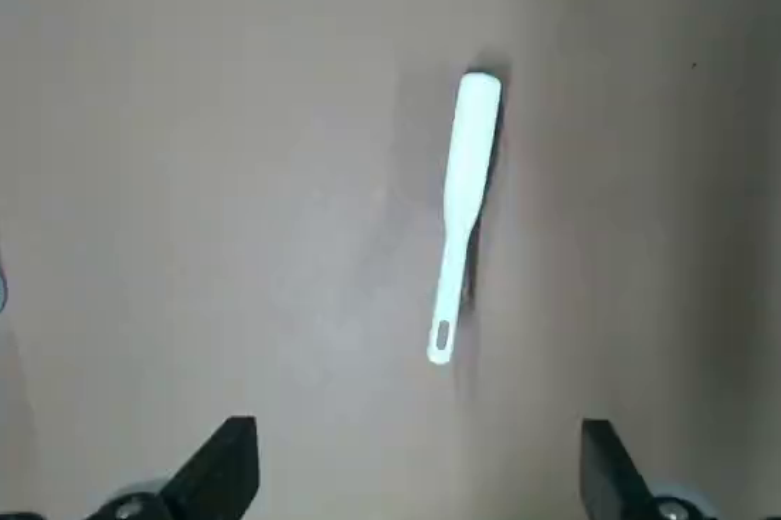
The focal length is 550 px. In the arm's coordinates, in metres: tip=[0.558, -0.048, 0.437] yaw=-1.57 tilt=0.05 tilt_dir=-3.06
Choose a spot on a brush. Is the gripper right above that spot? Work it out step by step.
Brush: at (462, 210)
Going straight down, the gripper lands at: (448, 232)
Error right in the image ~ 0.013 m
Error up in the image ~ 0.022 m
Image right, in the arm's axes = (cos(yaw), sin(yaw)) = (cos(-1.57), sin(-1.57)) = (0.001, -1.000)
Image up, in the arm's axes = (-sin(yaw), cos(yaw)) = (1.000, 0.001)
Move = error right * image right + error up * image up = 0.013 * (0.001, -1.000) + 0.022 * (1.000, 0.001) = (0.022, -0.013) m
Goal = tip + move = (0.558, -0.048) + (0.022, -0.013) = (0.580, -0.061) m
Length of the move = sqrt(0.022**2 + (-0.013)**2) = 0.026 m
Lined up (within 0.02 m)? 0.026 >= 0.02, so no
